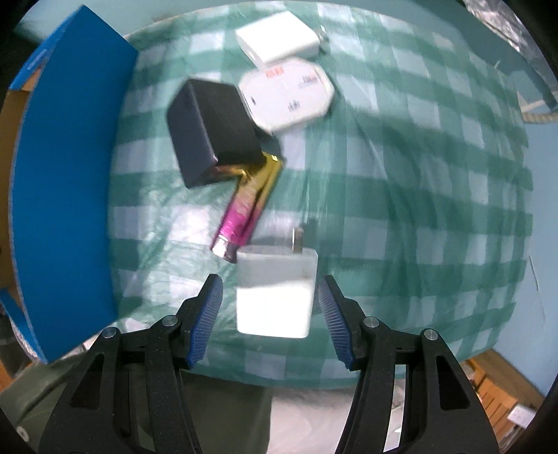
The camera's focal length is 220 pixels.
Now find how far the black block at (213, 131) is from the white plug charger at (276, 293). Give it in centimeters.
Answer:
10.1 centimeters.
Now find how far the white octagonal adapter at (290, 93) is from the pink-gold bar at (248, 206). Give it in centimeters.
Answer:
8.3 centimeters.
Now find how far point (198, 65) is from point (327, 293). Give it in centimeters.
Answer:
20.8 centimeters.
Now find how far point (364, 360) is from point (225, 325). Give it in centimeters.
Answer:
13.0 centimeters.
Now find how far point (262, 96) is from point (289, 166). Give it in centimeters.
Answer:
5.3 centimeters.
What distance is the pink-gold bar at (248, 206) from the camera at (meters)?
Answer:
0.144 meters.
